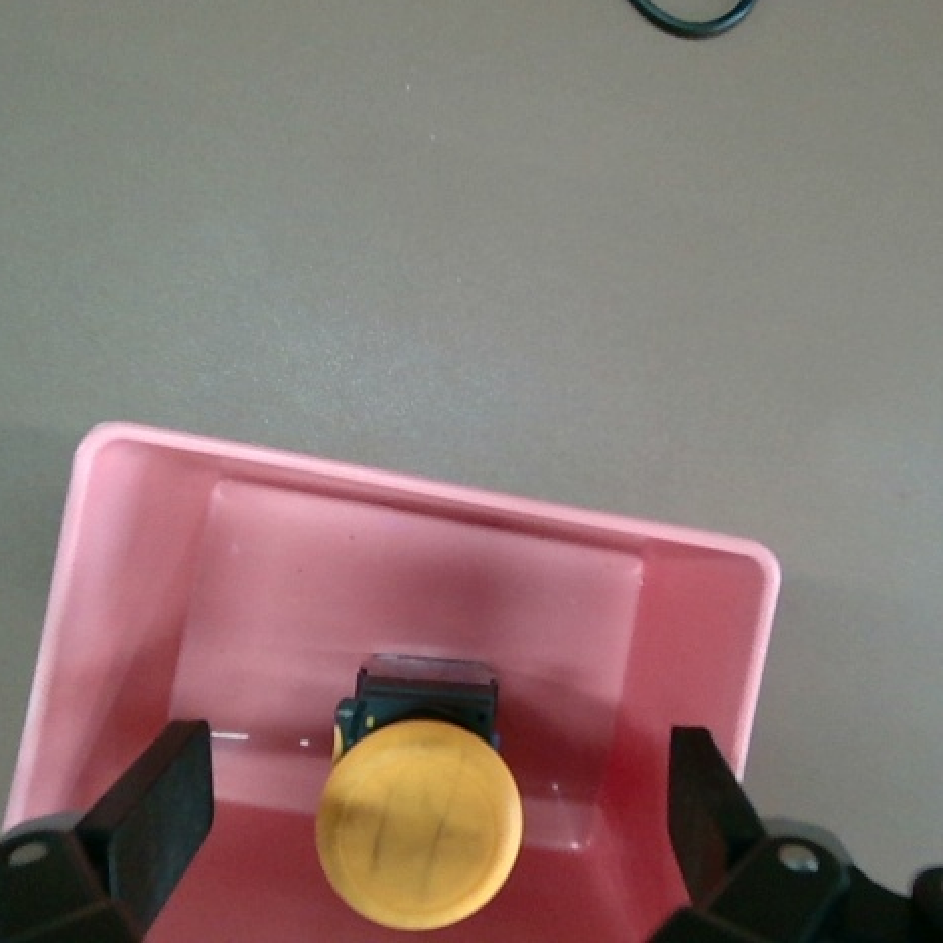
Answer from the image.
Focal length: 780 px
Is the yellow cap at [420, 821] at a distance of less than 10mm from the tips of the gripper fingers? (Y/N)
N
